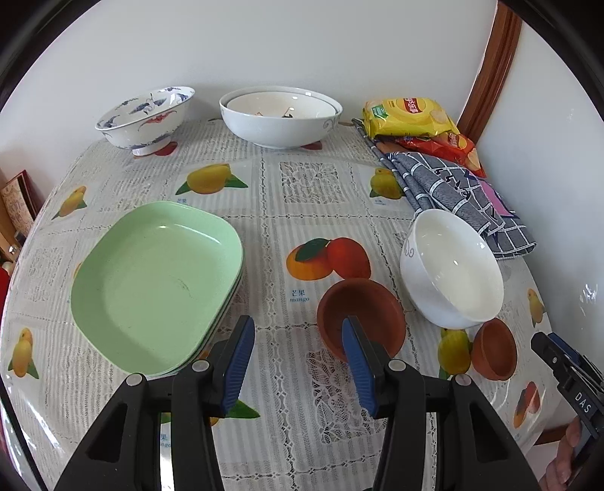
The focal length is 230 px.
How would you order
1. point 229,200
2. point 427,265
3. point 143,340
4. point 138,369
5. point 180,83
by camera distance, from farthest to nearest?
1. point 180,83
2. point 229,200
3. point 427,265
4. point 143,340
5. point 138,369

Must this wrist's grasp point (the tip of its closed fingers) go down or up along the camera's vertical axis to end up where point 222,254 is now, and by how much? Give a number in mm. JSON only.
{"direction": "up", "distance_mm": 42}

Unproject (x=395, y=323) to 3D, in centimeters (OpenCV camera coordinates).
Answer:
(7.7, 4.8, 16.9)

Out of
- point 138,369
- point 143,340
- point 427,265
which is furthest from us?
point 427,265

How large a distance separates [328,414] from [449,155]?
477 millimetres

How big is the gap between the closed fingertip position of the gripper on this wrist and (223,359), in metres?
0.06

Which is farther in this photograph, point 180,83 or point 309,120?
point 180,83

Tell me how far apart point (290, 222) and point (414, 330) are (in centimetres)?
16.8

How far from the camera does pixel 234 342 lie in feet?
0.30

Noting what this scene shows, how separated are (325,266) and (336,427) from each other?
144mm

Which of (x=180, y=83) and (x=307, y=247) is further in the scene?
(x=180, y=83)

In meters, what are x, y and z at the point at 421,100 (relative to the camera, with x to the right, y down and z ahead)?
(0.243, -0.322, 0.328)

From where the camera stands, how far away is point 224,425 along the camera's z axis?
0.436ft

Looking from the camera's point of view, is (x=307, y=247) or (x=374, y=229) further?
(x=374, y=229)

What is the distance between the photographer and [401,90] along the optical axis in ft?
1.29

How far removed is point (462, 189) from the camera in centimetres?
29.7

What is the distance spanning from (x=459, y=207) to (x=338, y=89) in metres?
0.36

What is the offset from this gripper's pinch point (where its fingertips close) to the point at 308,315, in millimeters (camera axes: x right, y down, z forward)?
(9, 10, 62)

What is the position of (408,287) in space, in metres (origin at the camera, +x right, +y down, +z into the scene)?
(0.094, 0.021, 0.183)

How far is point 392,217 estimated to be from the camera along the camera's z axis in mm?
276

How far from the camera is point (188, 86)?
32.4cm

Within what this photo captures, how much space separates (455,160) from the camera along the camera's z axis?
35.2 cm

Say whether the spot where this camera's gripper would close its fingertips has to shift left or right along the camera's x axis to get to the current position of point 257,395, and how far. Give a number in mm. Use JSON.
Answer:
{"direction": "left", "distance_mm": 30}

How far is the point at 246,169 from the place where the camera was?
0.28m

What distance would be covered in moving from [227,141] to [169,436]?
395mm

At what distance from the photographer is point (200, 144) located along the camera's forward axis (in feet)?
1.05

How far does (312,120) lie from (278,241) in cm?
17.2
